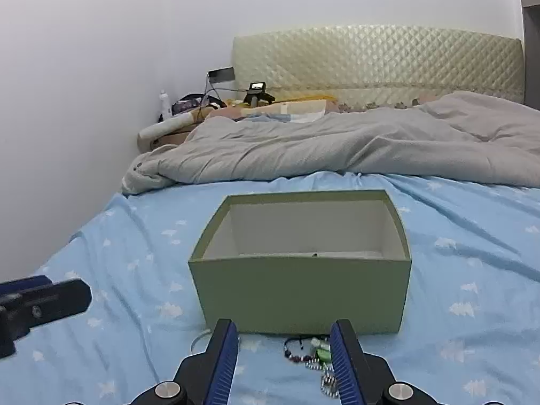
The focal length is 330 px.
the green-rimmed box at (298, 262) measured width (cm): 23.0
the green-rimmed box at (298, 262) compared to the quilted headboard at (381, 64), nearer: green-rimmed box
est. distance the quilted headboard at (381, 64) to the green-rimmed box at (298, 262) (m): 1.656
